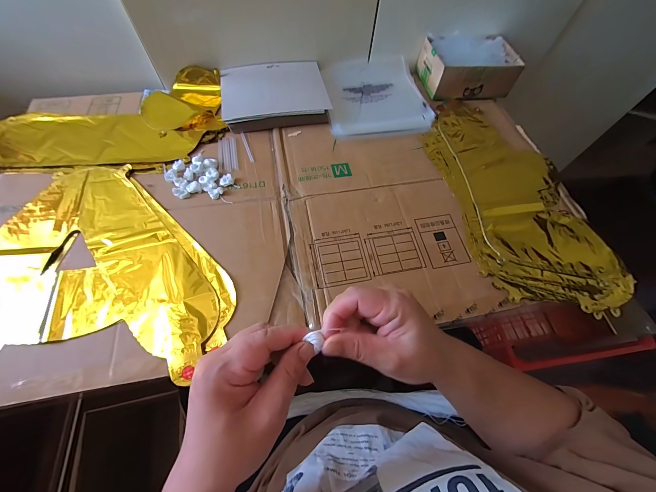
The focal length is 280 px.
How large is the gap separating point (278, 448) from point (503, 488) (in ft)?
1.094

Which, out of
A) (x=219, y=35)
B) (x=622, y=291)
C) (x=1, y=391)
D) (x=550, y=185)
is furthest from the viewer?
(x=219, y=35)

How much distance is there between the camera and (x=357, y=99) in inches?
23.75

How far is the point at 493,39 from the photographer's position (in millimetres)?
649

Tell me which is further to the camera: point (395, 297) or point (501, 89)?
point (501, 89)

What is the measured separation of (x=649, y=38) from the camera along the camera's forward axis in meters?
0.815

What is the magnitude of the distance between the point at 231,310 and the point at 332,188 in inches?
10.34

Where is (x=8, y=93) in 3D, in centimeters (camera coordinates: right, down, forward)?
(-80.8, -38.6, 69.6)

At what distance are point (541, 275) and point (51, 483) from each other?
1482 mm

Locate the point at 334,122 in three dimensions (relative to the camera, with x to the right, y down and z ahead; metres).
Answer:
(0.012, -0.255, 0.568)

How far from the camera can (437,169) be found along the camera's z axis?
526 mm

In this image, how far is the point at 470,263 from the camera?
0.438 m

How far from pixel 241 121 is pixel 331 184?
0.226 meters

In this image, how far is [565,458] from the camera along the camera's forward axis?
0.231 metres

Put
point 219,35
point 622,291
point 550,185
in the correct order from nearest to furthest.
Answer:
1. point 622,291
2. point 550,185
3. point 219,35

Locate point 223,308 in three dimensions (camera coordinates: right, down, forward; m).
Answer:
(-0.144, 0.086, 0.380)

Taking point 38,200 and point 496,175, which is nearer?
point 38,200

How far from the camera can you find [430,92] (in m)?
0.636

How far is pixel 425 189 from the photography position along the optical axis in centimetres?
49.7

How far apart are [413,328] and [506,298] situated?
0.292m

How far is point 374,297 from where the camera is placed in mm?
207

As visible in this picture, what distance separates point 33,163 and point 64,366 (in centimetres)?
38.8

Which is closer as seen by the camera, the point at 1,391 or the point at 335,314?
the point at 335,314
